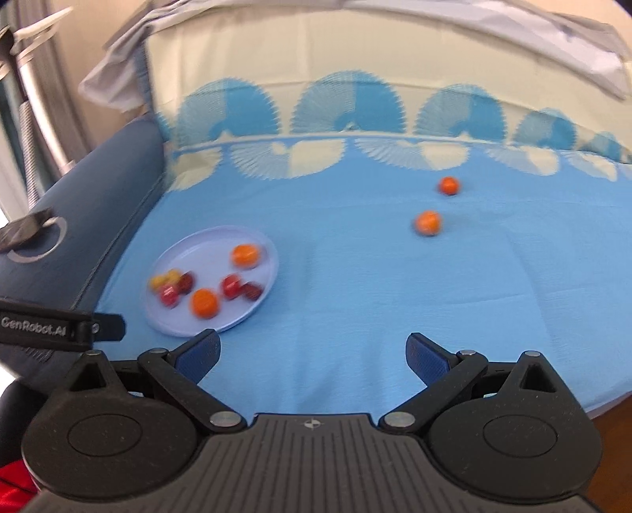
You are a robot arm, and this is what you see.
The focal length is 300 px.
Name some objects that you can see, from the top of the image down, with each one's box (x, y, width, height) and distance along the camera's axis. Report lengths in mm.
- blue sofa: [0, 117, 165, 276], 418 mm
- orange fruit: [438, 176, 22, 20], 484 mm
- orange fruit: [415, 211, 26, 25], 416 mm
- orange fruit: [231, 244, 29, 25], 400 mm
- yellow fruit: [165, 269, 17, 17], 387 mm
- dark red fruit: [177, 272, 18, 23], 382 mm
- red fruit: [221, 274, 21, 26], 366 mm
- yellow fruit: [149, 275, 18, 18], 379 mm
- red fruit: [241, 282, 22, 19], 360 mm
- red fruit: [158, 285, 22, 23], 363 mm
- orange fruit: [190, 288, 30, 31], 344 mm

